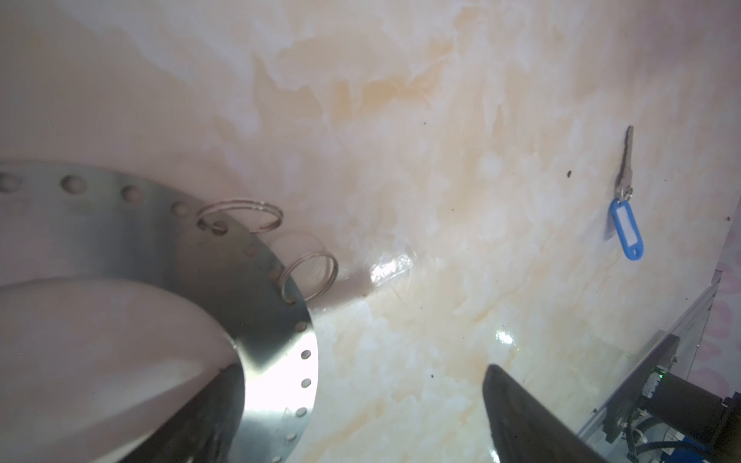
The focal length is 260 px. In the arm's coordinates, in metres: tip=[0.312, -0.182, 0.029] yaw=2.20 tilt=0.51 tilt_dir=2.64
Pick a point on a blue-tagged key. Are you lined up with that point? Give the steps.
Blue-tagged key: pixel (621, 211)
Where the gripper would land: (333, 342)
Offset right in the picture ≈ 0.245 m
Offset up in the picture ≈ 0.036 m
Picture right, in the arm's axes = (cos(yaw), sin(yaw)) = (cos(2.20), sin(2.20)) = (-0.589, 0.808)
Picture up, in the arm's axes = (-sin(yaw), cos(yaw)) = (-0.808, -0.589)
Move = offset right × picture right + offset up × picture up = 0.245 × (-0.589, 0.808) + 0.036 × (-0.808, -0.589) = (-0.173, 0.177) m
New position = tip + move = (0.312, -0.182) + (-0.173, 0.177) = (0.139, -0.005) m
Distance to move = √((-0.173)² + 0.177²) = 0.248 m
Lined up (within 0.02 m)? 0.248 ≥ 0.02, so no
